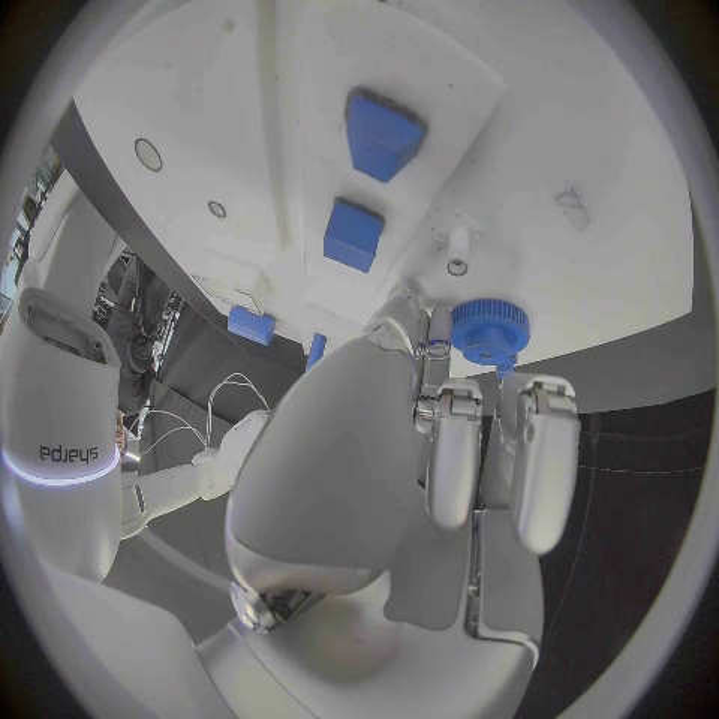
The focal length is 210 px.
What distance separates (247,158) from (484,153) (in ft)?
0.297

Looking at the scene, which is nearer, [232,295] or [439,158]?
[439,158]

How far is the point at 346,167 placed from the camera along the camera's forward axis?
6.0 cm

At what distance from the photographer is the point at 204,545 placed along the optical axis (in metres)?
0.751

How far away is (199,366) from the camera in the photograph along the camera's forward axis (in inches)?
40.58

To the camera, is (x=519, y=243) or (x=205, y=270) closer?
(x=519, y=243)

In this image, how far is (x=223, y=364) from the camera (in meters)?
1.051

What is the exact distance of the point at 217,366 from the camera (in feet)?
3.432

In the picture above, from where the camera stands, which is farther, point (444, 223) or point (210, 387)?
point (210, 387)

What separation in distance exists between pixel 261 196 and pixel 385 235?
62 millimetres

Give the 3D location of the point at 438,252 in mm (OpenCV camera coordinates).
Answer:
(38, -44, 94)

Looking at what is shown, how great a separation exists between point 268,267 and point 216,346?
122.5 centimetres

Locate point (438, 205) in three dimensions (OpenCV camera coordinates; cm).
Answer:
(3.1, -5.1, 7.2)

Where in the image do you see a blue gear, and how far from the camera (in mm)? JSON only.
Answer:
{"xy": [484, 331], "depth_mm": 120}

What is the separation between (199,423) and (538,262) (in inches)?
57.13

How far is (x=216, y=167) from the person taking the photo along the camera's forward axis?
6.3cm

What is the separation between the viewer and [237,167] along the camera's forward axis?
0.211 ft

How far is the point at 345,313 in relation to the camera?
17.6 centimetres
